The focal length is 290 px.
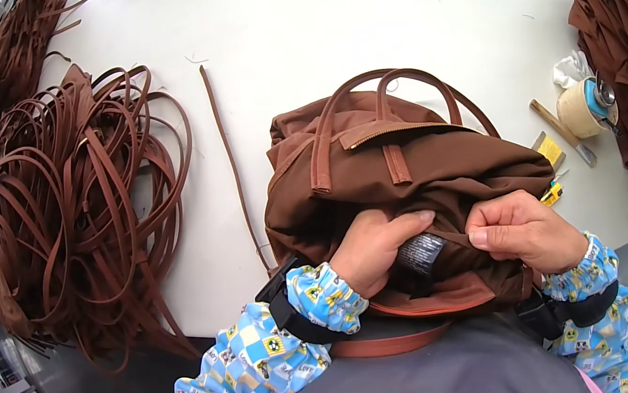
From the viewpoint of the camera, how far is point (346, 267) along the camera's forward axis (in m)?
0.222

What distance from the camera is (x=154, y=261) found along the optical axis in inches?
17.21

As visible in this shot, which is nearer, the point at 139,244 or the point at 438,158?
the point at 438,158

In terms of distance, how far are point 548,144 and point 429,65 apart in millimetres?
235

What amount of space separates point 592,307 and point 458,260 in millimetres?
139

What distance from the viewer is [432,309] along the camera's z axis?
0.708ft

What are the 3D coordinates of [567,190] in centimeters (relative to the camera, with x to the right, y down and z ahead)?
(40.4, -0.6, 32.8)

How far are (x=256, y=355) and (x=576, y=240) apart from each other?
0.262 m

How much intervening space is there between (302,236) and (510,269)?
20.4cm

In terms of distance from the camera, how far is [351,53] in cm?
42.1

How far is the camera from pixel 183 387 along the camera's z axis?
0.677ft

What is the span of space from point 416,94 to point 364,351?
1.170 ft

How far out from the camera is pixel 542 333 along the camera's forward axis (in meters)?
0.191

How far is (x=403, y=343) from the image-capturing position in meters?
0.225

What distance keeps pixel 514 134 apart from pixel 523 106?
5.8 centimetres

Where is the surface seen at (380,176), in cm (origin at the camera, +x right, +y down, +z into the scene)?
(5.3, -1.6, 22.7)

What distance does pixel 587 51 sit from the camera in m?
0.295

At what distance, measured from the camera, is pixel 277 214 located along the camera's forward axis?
267 mm

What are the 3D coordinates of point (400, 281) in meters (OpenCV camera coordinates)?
(0.080, 0.082, 0.255)
